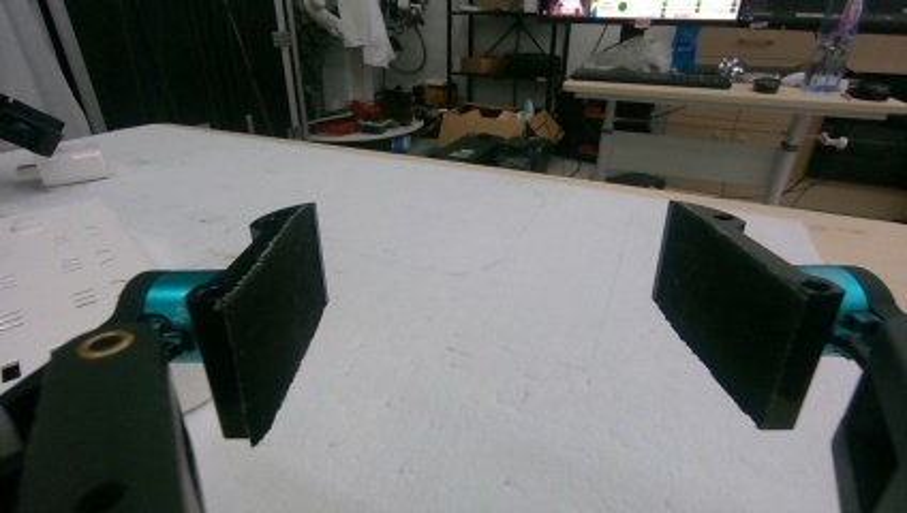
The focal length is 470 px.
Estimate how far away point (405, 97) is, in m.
3.273
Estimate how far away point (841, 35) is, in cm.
114.7
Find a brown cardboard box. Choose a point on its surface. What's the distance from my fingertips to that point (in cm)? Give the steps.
Where the fingertips would meet: pixel (490, 282), depth ≈ 11.2 cm
Brown cardboard box: pixel (471, 118), depth ≈ 255.0 cm
Ahead = object depth - fingertip depth = 255.0 - 11.2 = 243.8 cm
Right of the fingertips ≈ 9.2 cm
Down from the fingertips ≈ -75.7 cm
Straight-line distance = √(ahead² + right² + down²) = √(243.8² + 9.2² + (-75.7)²) = 255.4 cm
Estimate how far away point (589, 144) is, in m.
2.732
